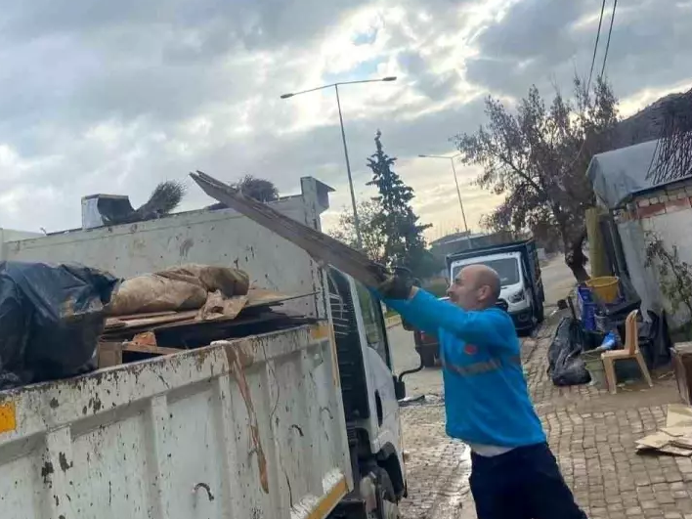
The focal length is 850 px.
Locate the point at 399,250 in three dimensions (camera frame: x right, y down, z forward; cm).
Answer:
(303, -52, 4982)

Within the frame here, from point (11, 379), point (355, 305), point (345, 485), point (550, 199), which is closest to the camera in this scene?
point (11, 379)

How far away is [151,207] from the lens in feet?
17.8

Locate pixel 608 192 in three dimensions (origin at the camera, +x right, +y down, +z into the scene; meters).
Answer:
(4.71, -1.23, 15.91)

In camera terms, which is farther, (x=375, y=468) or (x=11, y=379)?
(x=375, y=468)

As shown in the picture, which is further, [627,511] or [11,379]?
[627,511]

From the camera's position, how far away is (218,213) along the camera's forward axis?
16.1ft

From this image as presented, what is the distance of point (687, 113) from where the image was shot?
396 inches

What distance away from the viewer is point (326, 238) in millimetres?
4019

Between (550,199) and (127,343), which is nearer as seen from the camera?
(127,343)

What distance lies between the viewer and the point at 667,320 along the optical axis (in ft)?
43.7

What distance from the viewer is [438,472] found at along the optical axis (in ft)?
29.3

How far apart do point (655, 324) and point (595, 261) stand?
5030 mm

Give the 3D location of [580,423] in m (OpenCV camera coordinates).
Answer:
(2.62, 1.85, 9.97)

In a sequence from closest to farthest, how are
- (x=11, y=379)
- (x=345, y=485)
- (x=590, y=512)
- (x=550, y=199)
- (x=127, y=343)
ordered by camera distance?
(x=11, y=379), (x=127, y=343), (x=345, y=485), (x=590, y=512), (x=550, y=199)

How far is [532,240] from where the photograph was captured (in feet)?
86.8

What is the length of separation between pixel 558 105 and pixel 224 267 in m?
23.4

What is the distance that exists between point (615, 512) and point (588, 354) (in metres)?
5.80

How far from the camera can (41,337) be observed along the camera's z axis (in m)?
2.22

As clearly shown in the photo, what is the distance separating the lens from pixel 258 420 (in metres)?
3.53

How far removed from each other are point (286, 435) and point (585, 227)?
1610 centimetres

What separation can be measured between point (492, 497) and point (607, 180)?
41.5 feet

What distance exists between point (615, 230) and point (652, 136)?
2.63 m
